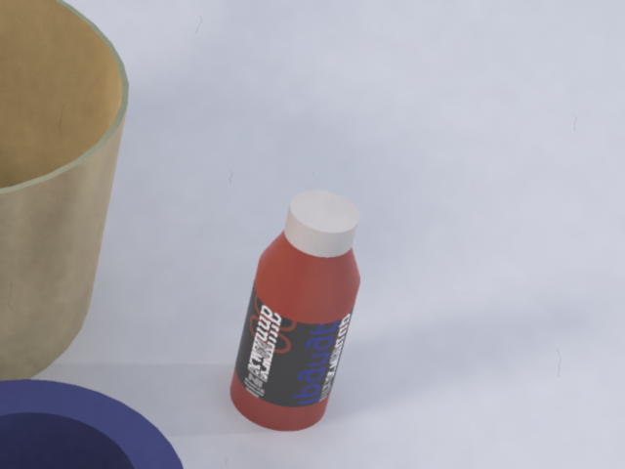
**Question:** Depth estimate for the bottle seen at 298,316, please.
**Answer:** About 0.717 m

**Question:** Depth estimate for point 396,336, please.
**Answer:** About 0.827 m

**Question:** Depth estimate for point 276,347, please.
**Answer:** About 0.729 m

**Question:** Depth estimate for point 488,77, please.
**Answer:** About 1.051 m

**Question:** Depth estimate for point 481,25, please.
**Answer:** About 1.104 m

